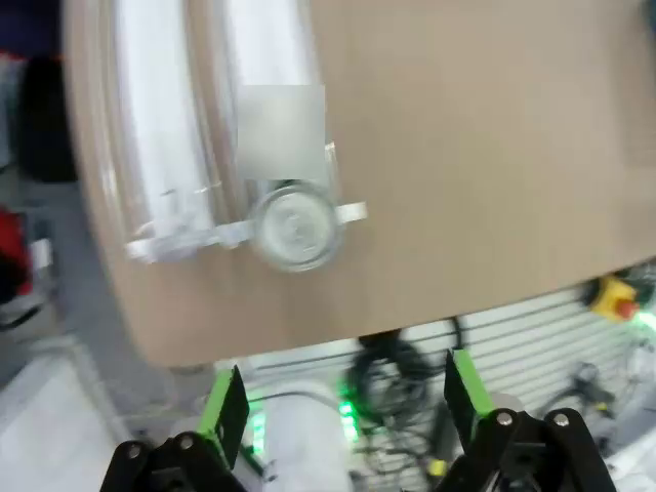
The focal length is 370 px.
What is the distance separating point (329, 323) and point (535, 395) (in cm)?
52.8

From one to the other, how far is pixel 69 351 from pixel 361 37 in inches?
64.96

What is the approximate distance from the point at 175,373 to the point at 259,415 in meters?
1.002

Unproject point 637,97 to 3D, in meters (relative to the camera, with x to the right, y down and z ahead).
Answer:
(0.445, -0.246, 0.374)

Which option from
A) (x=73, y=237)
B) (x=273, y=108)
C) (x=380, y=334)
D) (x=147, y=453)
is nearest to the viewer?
(x=147, y=453)

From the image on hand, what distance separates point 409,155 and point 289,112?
0.630 ft

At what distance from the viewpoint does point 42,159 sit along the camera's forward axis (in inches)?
28.55

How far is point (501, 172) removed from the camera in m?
0.382

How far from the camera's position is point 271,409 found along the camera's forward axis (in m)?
0.547

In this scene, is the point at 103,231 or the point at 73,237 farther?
the point at 73,237

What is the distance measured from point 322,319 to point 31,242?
1265 mm

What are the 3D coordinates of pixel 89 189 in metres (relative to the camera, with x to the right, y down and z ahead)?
(-0.263, -0.081, 0.332)

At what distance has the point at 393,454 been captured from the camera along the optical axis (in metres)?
0.587

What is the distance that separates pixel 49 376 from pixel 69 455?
33.3cm

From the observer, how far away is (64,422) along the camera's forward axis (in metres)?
1.118

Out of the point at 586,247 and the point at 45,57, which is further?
the point at 45,57

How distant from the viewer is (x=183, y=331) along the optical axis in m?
0.393

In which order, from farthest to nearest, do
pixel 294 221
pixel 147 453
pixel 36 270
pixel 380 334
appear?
pixel 36 270 → pixel 380 334 → pixel 294 221 → pixel 147 453

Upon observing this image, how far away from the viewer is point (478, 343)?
60.2cm

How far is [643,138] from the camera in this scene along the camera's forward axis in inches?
15.41

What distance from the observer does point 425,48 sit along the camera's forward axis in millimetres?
336

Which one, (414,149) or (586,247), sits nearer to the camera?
(414,149)

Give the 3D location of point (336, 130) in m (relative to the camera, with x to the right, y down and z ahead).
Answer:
(0.001, -0.133, 0.350)
